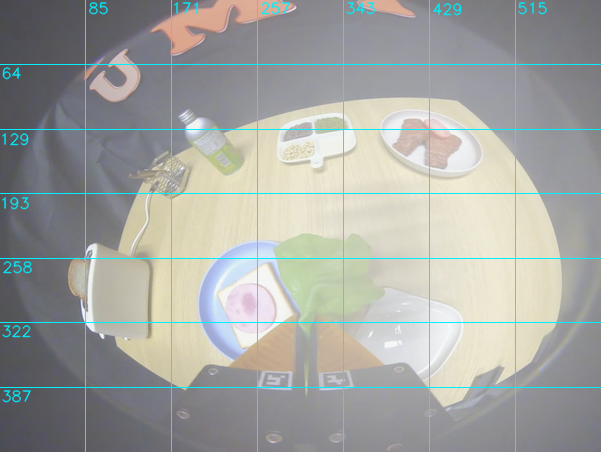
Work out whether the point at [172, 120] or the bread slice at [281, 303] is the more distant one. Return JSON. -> {"result": "point at [172, 120]"}
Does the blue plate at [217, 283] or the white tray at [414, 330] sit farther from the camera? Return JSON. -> {"result": "blue plate"}
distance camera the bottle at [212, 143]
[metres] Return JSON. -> {"result_m": 0.337}
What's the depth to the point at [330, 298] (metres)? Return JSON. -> {"result_m": 0.136}
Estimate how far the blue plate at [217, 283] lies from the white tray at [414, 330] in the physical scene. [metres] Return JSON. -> {"result_m": 0.288}
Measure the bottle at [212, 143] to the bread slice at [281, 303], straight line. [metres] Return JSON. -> {"result_m": 0.340}
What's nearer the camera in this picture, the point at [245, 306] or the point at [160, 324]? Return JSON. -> {"result": "point at [245, 306]"}
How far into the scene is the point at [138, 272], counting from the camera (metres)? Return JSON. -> {"result_m": 0.340}
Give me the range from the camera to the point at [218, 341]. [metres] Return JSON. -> {"result_m": 0.240}
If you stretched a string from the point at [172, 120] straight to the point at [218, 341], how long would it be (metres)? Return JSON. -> {"result_m": 0.845}
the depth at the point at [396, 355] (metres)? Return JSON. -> {"result_m": 0.176}
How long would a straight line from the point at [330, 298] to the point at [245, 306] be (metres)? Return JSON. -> {"result_m": 0.161}
